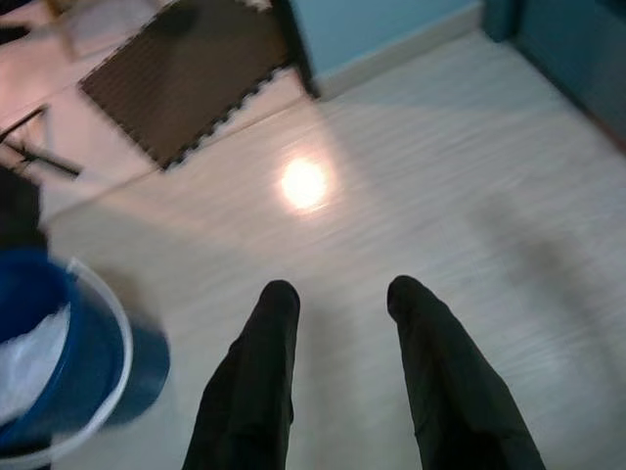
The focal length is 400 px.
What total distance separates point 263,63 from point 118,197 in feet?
1.698

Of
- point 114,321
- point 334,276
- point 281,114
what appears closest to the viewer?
point 114,321

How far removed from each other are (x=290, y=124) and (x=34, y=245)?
2.231 feet

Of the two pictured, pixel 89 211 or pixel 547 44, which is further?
pixel 89 211

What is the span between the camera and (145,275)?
2.946ft

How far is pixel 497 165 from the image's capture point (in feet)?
2.672

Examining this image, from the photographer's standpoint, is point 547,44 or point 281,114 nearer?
point 547,44

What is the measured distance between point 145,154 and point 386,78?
2.135 ft

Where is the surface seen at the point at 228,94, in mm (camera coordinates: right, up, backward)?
(-237, 365, -1048)

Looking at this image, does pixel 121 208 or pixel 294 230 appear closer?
pixel 294 230

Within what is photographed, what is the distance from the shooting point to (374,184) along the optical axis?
0.845 meters

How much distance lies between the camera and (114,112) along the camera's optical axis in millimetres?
1151

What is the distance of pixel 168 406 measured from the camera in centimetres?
76.9

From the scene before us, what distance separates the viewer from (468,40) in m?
0.922

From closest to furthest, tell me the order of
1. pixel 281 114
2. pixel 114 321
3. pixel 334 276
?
pixel 114 321 → pixel 334 276 → pixel 281 114

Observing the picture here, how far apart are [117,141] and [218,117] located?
32.0 cm

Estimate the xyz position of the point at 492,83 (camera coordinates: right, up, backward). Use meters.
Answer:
(0.382, 0.327, -0.871)

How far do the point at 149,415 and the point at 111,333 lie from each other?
24.1 cm

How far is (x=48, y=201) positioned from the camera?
1083 millimetres

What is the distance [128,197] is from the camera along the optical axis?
1.010 meters

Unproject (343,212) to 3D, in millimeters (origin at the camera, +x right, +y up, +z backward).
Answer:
(53, 42, -835)

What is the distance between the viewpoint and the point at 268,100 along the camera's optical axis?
101.2 cm

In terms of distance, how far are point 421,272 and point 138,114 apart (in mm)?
893
